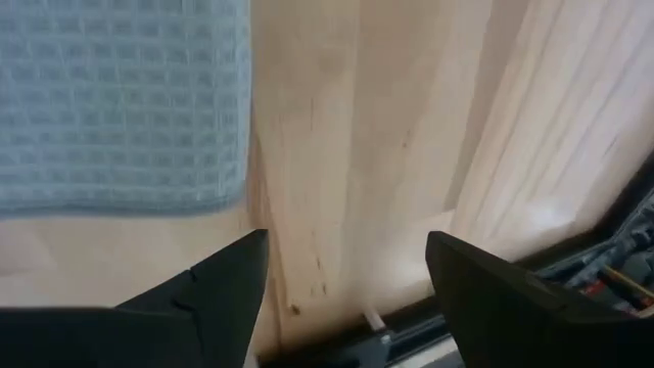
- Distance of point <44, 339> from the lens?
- 3.4 centimeters
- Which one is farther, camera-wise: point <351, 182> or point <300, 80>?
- Point <351, 182>
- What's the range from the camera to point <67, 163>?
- 11.6 centimeters
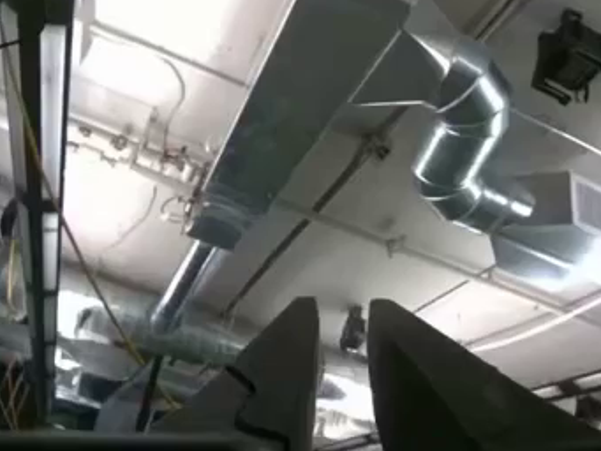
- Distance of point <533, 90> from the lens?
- 261.3 centimeters
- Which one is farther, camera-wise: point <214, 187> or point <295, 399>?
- Point <214, 187>
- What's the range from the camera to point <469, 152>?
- 287.3 centimeters
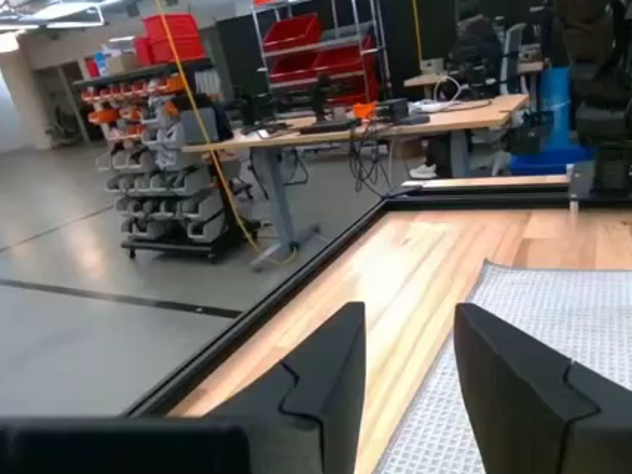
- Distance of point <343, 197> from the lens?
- 375.5 centimeters
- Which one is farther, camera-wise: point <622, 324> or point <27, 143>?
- Point <27, 143>
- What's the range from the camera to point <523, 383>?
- 6.6 centimeters
